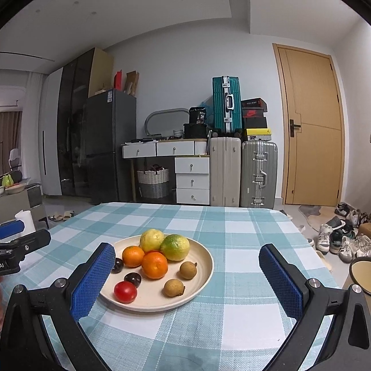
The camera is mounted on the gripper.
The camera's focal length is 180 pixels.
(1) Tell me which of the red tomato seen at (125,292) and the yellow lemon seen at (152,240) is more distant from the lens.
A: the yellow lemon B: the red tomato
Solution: A
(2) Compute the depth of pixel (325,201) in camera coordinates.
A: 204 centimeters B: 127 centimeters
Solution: A
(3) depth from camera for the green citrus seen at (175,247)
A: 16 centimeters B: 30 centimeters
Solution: B
